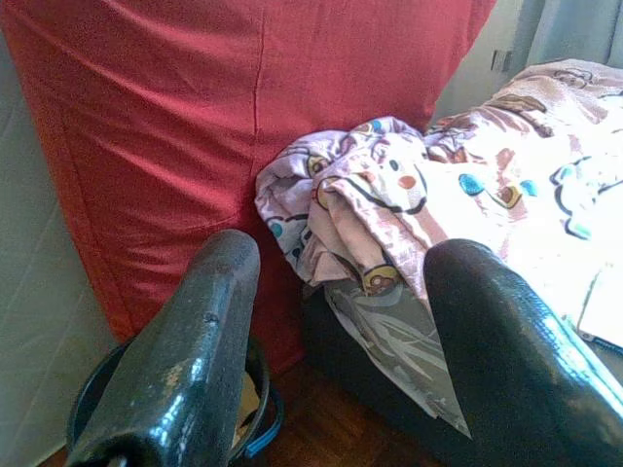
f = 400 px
what depth is the spot at pixel <332, 82> at
Use inches.
29.0in
Compute the norm of the vector from the spot at pixel <352, 108> to the spot at pixel <258, 396>. Use inches.
23.7in
The spot at pixel <218, 246> or the spot at pixel <352, 108>: which one is nearer the camera?
the spot at pixel <218, 246>
Determine the distance from the spot at pixel <84, 151> to the spot at pixel <372, 116>. Use inches.
24.2in
Which one is more in the foreground, the spot at pixel <319, 241> or the spot at pixel <84, 151>?
the spot at pixel <84, 151>
Which one's further back, the spot at pixel <372, 116> or the spot at pixel <258, 396>?
the spot at pixel <372, 116>
What distance separates the spot at pixel <218, 246> from the spot at pixel <332, 82>? Use inches.
27.8in
